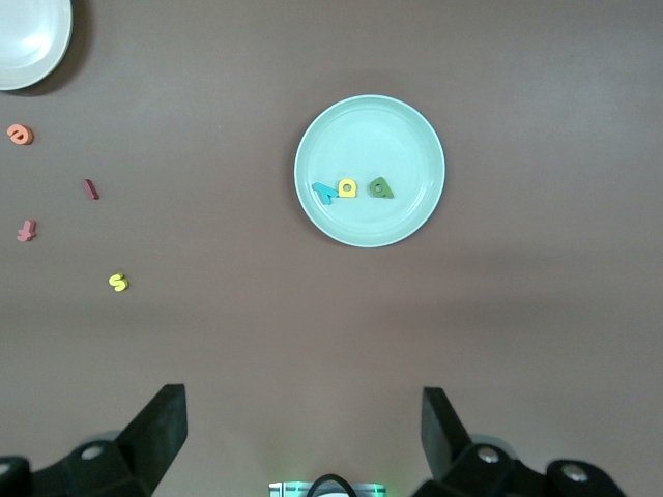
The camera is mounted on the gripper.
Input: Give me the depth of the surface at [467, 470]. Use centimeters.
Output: Approximately 9.9 centimeters.
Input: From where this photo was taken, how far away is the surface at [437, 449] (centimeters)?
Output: Approximately 12.5 centimeters.
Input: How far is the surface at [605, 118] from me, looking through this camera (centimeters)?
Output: Approximately 53.9 centimeters.
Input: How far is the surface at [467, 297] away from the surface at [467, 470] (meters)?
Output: Approximately 0.526 meters.
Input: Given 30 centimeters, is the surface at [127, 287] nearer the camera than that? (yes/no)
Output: No.
